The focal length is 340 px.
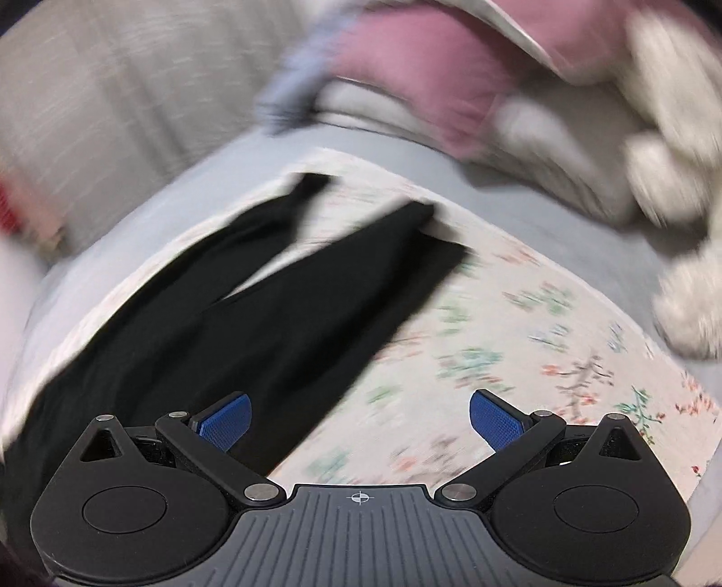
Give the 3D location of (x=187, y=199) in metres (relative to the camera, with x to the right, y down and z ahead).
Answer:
(-0.492, -0.322, 0.811)

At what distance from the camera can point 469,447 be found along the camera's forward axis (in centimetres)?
18.9

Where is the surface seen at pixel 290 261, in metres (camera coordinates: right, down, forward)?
(-0.086, -0.063, 0.391)

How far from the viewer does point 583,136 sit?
0.223 meters

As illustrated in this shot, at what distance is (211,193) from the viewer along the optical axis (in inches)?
29.21

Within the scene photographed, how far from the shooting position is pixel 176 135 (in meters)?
1.666

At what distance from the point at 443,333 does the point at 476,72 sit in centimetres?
27.2

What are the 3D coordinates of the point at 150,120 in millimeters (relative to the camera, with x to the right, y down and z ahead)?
(-1326, -1205, 1521)

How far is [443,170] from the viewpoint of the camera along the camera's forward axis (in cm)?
41.5

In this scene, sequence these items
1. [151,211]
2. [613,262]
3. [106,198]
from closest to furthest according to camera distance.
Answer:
[613,262] → [151,211] → [106,198]

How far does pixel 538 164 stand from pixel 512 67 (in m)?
0.115

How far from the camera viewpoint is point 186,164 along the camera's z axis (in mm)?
1801

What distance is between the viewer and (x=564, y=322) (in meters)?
0.220

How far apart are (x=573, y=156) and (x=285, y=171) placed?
21.43 inches

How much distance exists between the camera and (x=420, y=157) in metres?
0.464

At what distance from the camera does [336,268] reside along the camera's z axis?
33.0 cm

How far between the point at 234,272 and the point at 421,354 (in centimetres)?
27.5

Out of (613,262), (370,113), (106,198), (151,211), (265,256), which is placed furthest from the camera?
(106,198)

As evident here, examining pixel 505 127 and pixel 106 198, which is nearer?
pixel 505 127

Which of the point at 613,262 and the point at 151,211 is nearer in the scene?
the point at 613,262

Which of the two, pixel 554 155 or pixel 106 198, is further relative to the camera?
pixel 106 198

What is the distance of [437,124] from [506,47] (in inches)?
4.91

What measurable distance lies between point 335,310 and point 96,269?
0.969 meters
